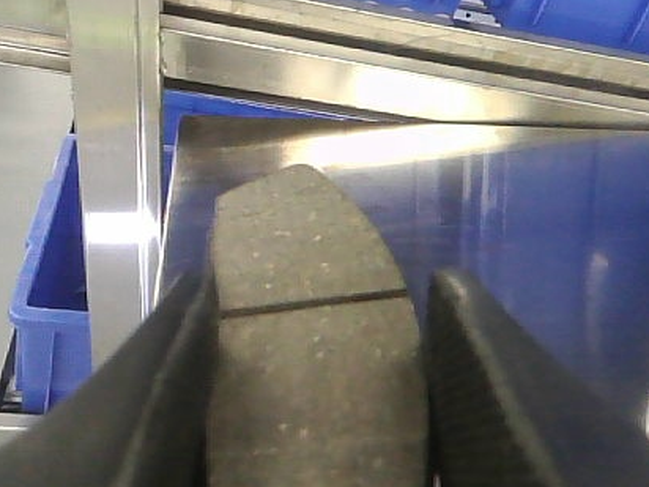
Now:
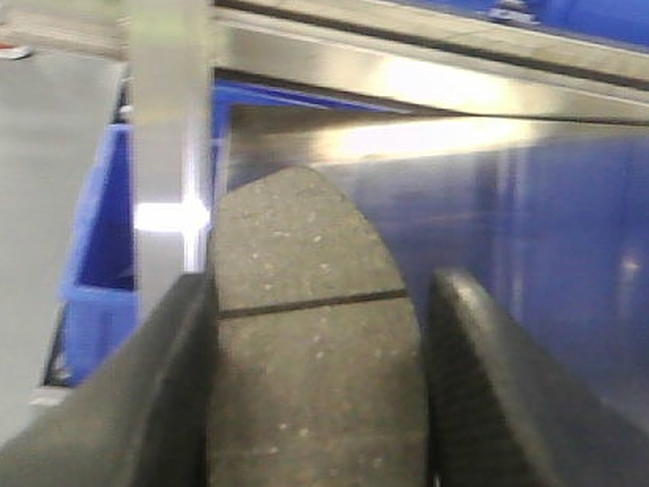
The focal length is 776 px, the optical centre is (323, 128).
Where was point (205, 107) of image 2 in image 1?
[157, 118]
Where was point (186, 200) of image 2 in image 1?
[140, 211]
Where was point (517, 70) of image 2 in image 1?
[479, 74]
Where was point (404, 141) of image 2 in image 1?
[364, 149]
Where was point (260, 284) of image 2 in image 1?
moved
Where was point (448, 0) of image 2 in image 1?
[410, 3]
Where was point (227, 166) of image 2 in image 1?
[180, 180]
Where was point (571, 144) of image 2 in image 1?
[534, 149]
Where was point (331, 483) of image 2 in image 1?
moved
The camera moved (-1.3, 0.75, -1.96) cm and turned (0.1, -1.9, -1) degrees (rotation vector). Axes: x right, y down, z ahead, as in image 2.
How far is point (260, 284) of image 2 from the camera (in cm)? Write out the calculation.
Match in image 1: it moved, so can't triangulate
Estimated depth ≈ 11.7 cm
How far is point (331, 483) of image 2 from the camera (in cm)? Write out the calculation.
Match in image 1: it moved, so can't triangulate
Estimated depth ≈ 9.9 cm
